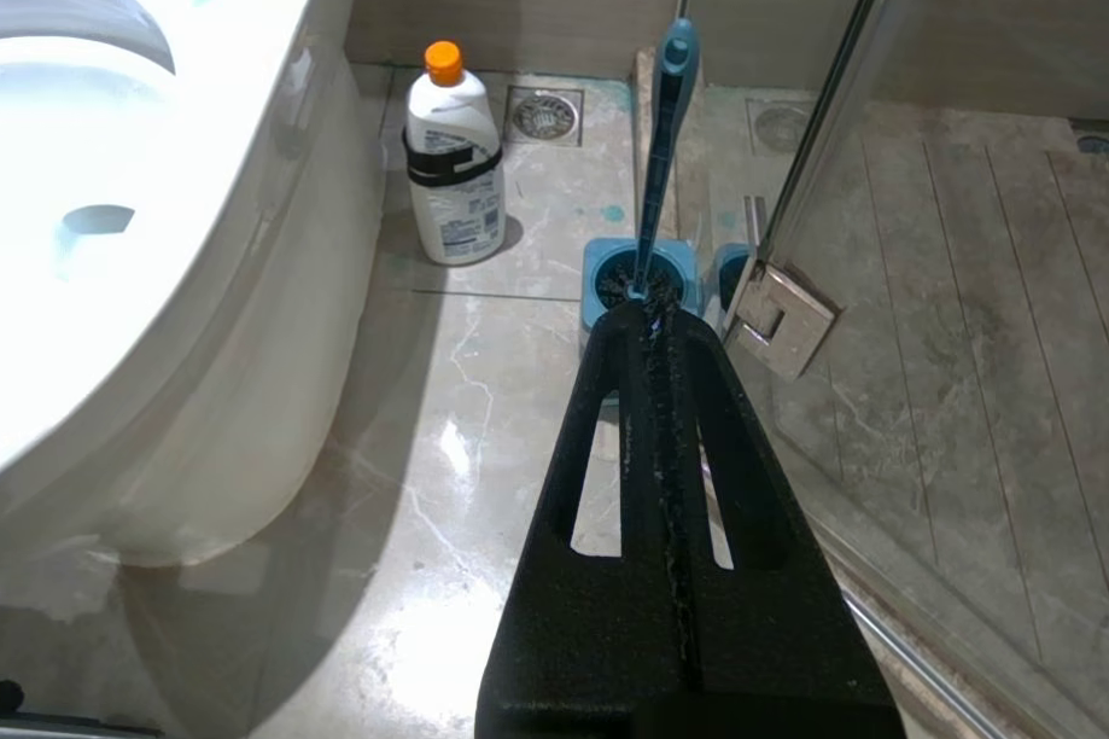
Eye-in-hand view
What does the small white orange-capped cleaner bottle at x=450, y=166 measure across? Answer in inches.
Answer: About 3.6in across.
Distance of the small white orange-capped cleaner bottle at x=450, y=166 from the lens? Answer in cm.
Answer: 71.6cm, roughly.
